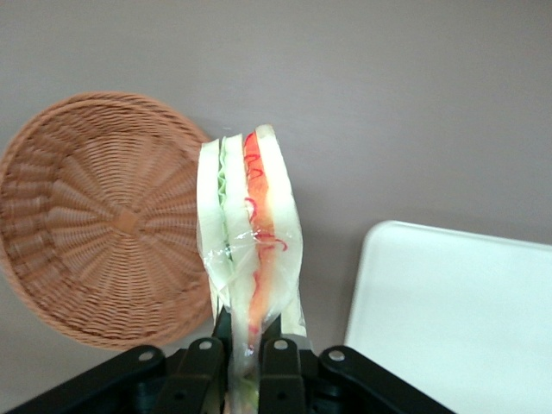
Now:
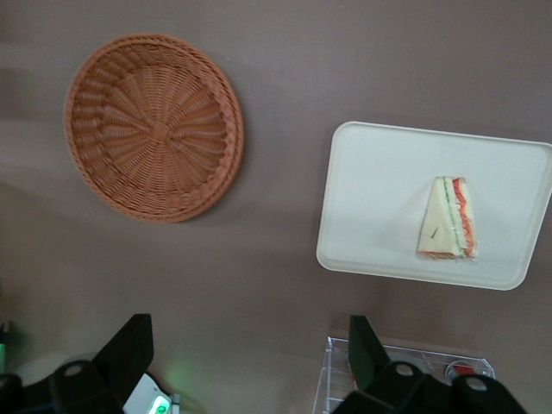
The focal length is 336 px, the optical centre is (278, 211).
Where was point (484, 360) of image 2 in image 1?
out of view
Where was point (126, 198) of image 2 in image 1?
[70, 310]
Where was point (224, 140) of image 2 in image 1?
hidden
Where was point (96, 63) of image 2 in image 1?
[41, 127]
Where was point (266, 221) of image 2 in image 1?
hidden
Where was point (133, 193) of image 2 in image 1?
[82, 301]
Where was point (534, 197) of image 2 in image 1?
out of view
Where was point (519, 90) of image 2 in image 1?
out of view
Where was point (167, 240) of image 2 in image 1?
hidden
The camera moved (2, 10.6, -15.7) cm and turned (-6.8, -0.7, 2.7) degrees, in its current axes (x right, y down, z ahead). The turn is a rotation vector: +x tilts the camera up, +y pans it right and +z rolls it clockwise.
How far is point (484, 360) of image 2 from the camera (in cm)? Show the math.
Same point in image 1: out of view, so can't triangulate
Estimated depth ~ 64.8 cm
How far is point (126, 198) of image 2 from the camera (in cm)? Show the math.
Same point in image 1: (70, 310)
Lens distortion: small
With the camera's turn undone = (70, 310) rotated by (6.8, 0.7, -2.7) degrees = (85, 277)
Disparity in y = 277 - 198 = 79 px
Pixels from centre = 277 - 211 = 66 px
Depth = (focal length * move down - pixels from centre * move ahead) / disparity = (336 * 10.6 - 66 * (-15.7)) / 79 = (3561.6 - (-1036.2)) / 79 = 4597.8 / 79 = 58.2 cm
